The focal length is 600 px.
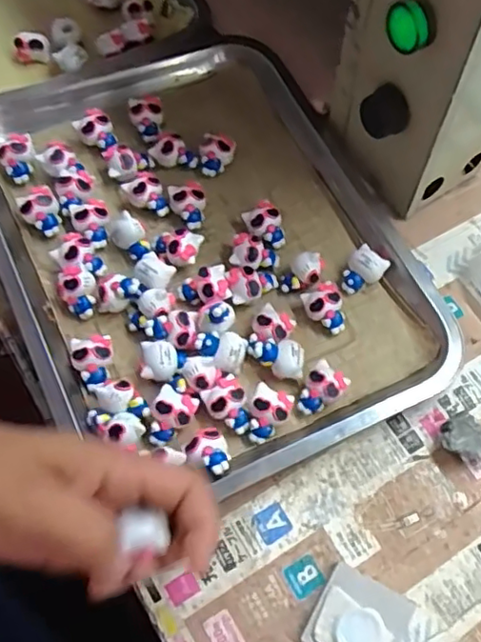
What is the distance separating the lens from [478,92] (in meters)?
0.391

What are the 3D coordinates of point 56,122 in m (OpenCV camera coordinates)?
(-0.144, -0.157, 0.510)

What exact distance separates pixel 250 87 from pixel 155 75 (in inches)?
3.24

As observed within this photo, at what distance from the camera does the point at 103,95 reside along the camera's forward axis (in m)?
0.517

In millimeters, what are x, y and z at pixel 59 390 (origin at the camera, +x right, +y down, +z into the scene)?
(-115, 46, 398)

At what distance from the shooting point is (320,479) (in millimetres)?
371

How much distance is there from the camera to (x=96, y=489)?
10.54 inches

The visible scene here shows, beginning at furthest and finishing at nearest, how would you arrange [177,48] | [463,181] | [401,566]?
[177,48]
[463,181]
[401,566]

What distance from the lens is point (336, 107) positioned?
471 millimetres

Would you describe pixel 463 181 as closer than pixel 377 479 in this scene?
No

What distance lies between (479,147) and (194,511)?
35.0 centimetres

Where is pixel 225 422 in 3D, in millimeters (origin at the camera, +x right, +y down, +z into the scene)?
(-9, 65, 378)

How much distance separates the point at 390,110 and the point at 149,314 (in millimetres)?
212

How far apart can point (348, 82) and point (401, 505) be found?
0.304 metres

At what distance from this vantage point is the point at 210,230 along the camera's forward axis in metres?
0.466

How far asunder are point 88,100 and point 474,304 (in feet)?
1.144

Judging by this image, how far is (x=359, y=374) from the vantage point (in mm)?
401

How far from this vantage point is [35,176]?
482 mm

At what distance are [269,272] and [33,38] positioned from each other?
0.299 metres

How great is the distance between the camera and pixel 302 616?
334 millimetres

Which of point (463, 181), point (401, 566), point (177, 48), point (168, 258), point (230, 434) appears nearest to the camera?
point (401, 566)

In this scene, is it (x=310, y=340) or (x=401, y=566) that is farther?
(x=310, y=340)

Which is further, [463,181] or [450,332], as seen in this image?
[463,181]
